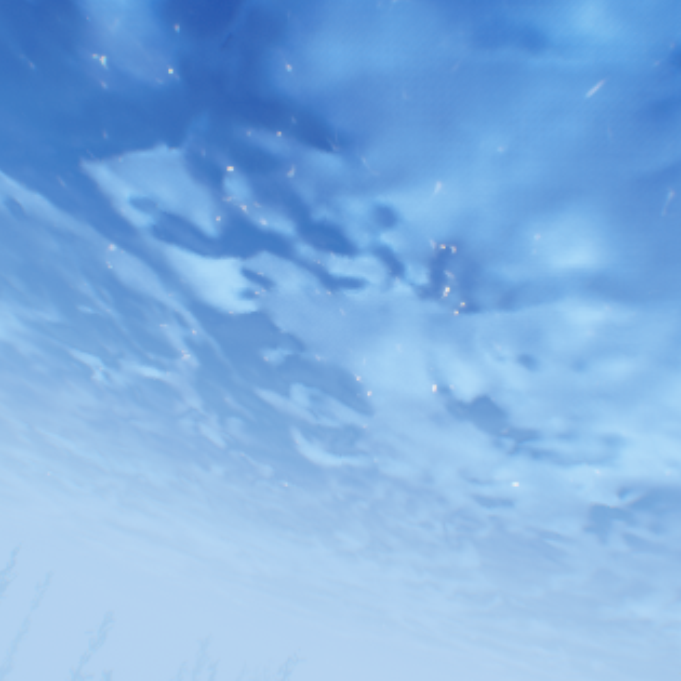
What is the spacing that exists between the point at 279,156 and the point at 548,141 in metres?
4.09

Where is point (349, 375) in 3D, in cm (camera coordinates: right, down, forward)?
(20, 76, 1683)

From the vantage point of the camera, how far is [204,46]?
9.20m

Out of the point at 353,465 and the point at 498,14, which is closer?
the point at 498,14

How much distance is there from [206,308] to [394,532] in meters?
15.6

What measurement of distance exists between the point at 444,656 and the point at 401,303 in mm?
47727

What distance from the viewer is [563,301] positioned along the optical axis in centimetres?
1192

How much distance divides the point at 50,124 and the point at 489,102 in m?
7.53

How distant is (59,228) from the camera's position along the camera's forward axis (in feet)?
48.0

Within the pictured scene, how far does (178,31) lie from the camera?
909cm

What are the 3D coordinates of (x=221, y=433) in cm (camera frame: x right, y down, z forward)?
(-401, 302, 2351)

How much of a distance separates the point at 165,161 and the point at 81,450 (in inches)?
906

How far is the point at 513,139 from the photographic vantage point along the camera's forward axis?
9.13 m

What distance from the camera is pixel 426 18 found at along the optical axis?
25.9 feet

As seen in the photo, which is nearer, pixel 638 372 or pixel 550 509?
pixel 638 372

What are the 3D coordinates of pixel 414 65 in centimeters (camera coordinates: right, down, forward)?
(93, -350, 853)

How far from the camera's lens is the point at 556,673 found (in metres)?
45.7

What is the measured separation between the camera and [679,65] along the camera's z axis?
7573 mm

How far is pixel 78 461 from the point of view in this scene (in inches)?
1315

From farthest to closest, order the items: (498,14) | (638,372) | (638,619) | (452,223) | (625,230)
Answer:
(638,619)
(638,372)
(452,223)
(625,230)
(498,14)

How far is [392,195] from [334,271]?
2685 mm

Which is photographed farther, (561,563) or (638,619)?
(638,619)

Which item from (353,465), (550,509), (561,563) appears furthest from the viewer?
(561,563)
